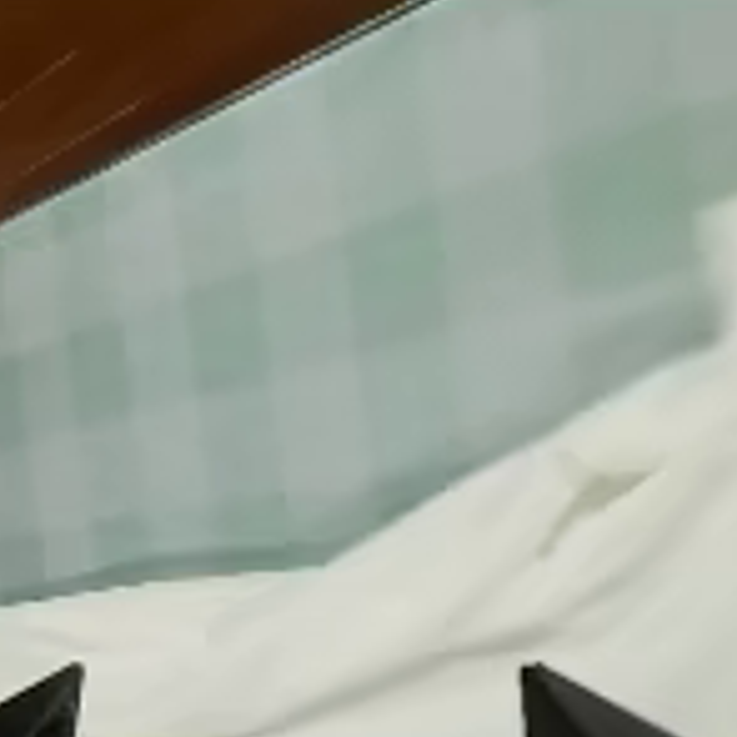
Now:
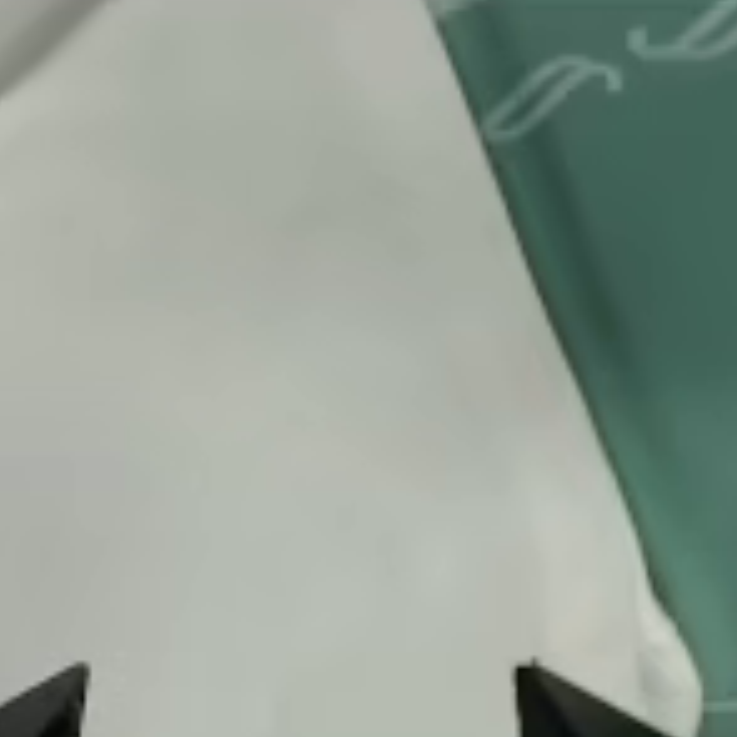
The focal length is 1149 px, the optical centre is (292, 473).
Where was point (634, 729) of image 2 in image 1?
on the gripper
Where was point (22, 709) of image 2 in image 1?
on the gripper
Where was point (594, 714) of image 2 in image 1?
on the gripper
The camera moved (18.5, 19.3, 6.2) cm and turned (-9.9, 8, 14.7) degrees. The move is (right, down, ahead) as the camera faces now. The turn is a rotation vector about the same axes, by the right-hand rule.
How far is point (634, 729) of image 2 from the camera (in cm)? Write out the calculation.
In image 1: it moves with the camera, so can't triangulate
Depth ≈ 16.5 cm
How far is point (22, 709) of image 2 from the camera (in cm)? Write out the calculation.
In image 1: it moves with the camera, so can't triangulate
Depth ≈ 17.2 cm
